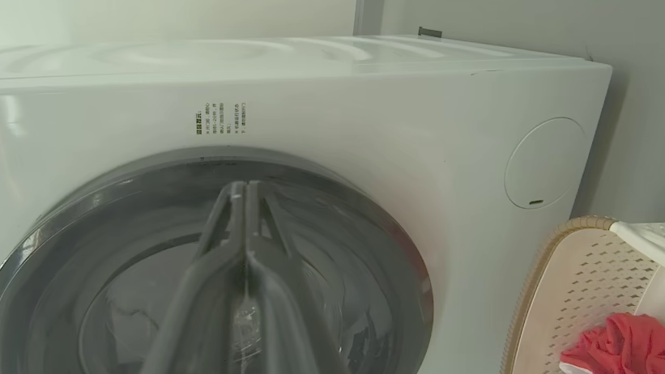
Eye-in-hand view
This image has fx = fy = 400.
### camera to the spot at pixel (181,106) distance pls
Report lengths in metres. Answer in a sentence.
From the viewpoint of this photo, the spot at pixel (181,106) is 0.329 metres away.

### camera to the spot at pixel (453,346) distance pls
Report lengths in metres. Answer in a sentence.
From the viewpoint of this photo, the spot at pixel (453,346) is 0.588 metres away.

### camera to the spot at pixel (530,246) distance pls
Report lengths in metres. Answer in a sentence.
From the viewpoint of this photo, the spot at pixel (530,246) is 0.544 metres away.

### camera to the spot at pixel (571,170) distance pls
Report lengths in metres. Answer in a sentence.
From the viewpoint of this photo, the spot at pixel (571,170) is 0.512 metres away.

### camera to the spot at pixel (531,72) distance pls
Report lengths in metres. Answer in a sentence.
From the viewpoint of this photo, the spot at pixel (531,72) is 0.444 metres away.

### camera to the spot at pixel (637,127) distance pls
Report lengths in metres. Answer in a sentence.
From the viewpoint of this photo, the spot at pixel (637,127) is 0.493 metres away.

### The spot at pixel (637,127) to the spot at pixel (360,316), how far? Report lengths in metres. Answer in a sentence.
Measured in 3D, the distance from the spot at pixel (637,127) to the spot at pixel (360,316) is 0.372 metres.

